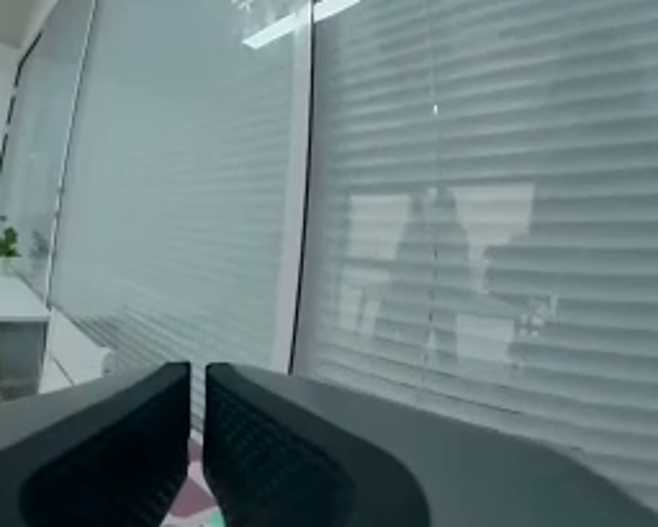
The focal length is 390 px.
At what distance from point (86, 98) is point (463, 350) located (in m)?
1.239

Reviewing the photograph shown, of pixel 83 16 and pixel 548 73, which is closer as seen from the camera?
pixel 548 73

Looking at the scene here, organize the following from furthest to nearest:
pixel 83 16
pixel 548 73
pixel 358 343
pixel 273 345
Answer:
1. pixel 83 16
2. pixel 273 345
3. pixel 358 343
4. pixel 548 73

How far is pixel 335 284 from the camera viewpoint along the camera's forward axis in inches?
19.09

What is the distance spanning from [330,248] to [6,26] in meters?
3.241

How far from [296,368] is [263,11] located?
547mm

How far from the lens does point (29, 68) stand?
169.3 centimetres

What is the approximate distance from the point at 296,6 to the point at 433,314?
0.458 m

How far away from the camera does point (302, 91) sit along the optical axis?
0.502m

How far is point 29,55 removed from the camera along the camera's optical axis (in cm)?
177.6

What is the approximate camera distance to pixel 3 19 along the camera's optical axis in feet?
6.112

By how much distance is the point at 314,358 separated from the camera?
49.9cm

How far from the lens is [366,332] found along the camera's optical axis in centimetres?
46.1

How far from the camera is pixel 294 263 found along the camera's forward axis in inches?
20.10

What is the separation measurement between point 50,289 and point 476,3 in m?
1.350

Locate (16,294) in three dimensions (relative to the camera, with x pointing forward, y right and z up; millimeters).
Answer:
(1079, -1053, -155)

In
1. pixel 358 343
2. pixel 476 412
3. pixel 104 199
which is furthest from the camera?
pixel 104 199

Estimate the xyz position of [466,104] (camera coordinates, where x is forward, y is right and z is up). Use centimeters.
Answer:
(39.0, 14.8, 15.7)

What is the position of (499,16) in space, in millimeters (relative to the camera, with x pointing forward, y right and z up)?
(360, 192, 242)

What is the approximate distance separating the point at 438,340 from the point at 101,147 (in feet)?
3.101

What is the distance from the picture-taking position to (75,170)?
100.1 centimetres

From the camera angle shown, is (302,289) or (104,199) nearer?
(302,289)

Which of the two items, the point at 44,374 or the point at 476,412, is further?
the point at 44,374
